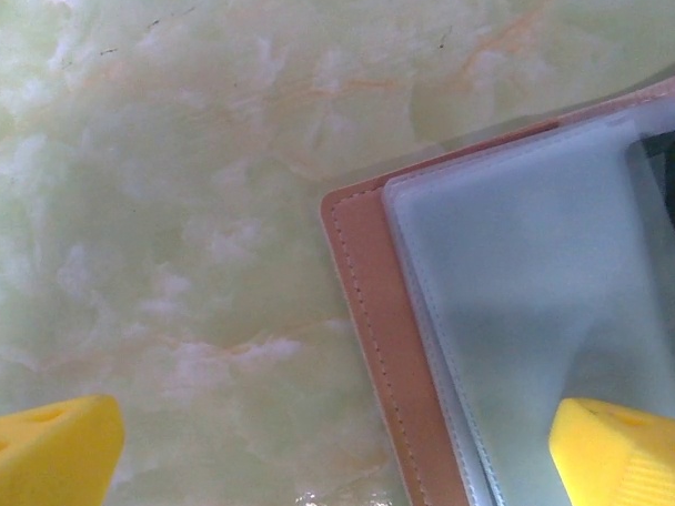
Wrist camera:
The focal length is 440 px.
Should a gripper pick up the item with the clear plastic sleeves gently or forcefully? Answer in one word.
Gently

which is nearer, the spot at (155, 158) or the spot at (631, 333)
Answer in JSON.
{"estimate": "spot at (631, 333)"}

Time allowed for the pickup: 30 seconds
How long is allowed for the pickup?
30 seconds

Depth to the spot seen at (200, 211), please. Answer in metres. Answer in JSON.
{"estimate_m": 0.121}

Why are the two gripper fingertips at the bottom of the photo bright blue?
They're yellow, not blue.

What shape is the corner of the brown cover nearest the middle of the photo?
Slightly rounded

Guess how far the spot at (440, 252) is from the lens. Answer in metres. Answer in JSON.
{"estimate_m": 0.106}

